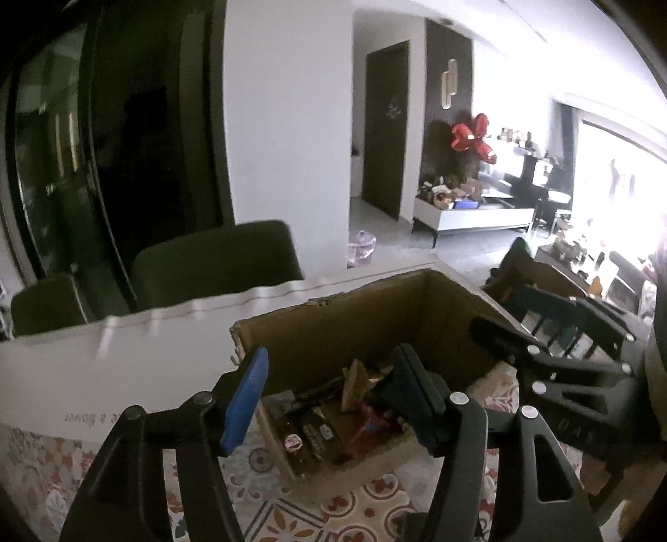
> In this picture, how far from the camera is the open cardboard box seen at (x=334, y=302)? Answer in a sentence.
The image puts the open cardboard box seen at (x=334, y=302) at a depth of 24.8cm.
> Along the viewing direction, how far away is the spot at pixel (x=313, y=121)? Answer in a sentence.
The spot at pixel (x=313, y=121) appears at a camera distance of 101.9cm.
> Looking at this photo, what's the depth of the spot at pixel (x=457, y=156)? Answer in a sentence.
The range from the camera to the spot at pixel (x=457, y=156) is 219.1cm.
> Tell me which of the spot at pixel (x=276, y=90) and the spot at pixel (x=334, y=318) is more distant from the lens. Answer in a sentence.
Of the pair the spot at pixel (x=276, y=90) and the spot at pixel (x=334, y=318), the one farther out is the spot at pixel (x=276, y=90).
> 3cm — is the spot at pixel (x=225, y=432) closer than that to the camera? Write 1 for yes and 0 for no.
0
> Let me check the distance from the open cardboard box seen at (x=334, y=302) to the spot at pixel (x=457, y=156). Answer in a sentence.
A straight line from the open cardboard box seen at (x=334, y=302) to the spot at pixel (x=457, y=156) would be 269.4cm long.
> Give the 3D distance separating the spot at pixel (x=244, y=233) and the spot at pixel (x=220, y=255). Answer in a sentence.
The vector from the spot at pixel (x=244, y=233) to the spot at pixel (x=220, y=255) has a length of 6.7cm.
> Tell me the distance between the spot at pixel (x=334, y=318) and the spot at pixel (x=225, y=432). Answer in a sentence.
Measured point to point, the spot at pixel (x=334, y=318) and the spot at pixel (x=225, y=432) are 19.7cm apart.
